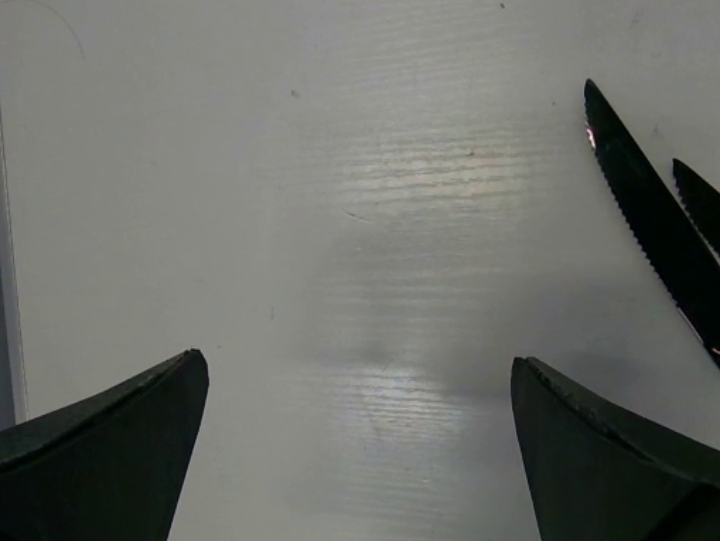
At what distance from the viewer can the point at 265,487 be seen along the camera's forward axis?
247 mm

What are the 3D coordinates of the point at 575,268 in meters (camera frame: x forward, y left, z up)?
(0.208, -0.082, 0.001)

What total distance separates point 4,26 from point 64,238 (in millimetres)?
104

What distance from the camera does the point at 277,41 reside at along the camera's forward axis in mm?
236

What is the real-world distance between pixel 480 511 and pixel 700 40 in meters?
0.196

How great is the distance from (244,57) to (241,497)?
0.194 meters

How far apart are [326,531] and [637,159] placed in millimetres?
198

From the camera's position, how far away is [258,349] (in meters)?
0.245

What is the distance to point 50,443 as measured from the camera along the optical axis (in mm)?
85

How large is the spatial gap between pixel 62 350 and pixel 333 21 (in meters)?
0.198

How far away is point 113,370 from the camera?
0.869 ft

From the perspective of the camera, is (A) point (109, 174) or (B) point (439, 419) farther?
(A) point (109, 174)

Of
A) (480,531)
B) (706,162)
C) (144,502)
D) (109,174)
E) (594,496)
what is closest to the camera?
(594,496)

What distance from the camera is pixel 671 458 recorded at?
0.252 ft

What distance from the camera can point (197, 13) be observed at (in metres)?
0.245

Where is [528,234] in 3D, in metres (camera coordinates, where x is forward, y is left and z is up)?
(0.212, -0.065, 0.014)

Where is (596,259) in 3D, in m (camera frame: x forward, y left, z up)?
(0.206, -0.089, 0.004)

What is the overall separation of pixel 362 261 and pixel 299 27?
0.327ft

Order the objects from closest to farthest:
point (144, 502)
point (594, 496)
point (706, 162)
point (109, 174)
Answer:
point (594, 496) → point (144, 502) → point (706, 162) → point (109, 174)

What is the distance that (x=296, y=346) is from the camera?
240mm

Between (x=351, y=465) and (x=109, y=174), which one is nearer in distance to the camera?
(x=351, y=465)

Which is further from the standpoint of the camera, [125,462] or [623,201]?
[623,201]

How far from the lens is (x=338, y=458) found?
0.237 metres
